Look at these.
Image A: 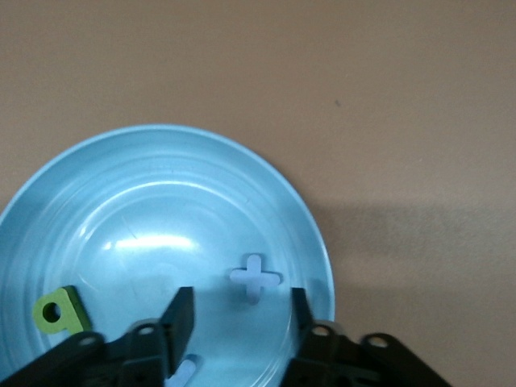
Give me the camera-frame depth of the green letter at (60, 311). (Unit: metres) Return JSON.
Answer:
{"value_m": 0.192}
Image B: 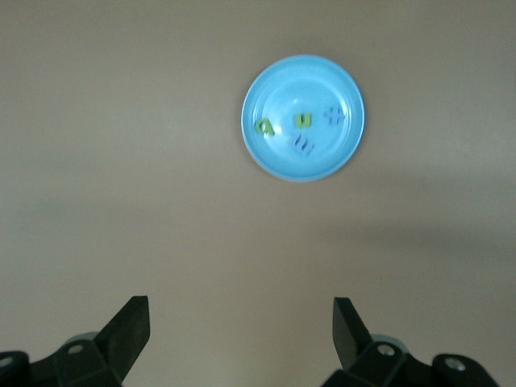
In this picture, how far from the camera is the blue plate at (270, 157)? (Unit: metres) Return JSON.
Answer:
{"value_m": 0.538}
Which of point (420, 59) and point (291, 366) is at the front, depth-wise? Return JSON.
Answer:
{"value": "point (420, 59)"}
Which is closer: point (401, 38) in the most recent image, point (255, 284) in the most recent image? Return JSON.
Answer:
{"value": "point (401, 38) in the most recent image"}
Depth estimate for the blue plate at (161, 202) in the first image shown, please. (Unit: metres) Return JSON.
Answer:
{"value_m": 0.198}
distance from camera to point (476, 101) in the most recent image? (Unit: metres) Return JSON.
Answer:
{"value_m": 0.496}
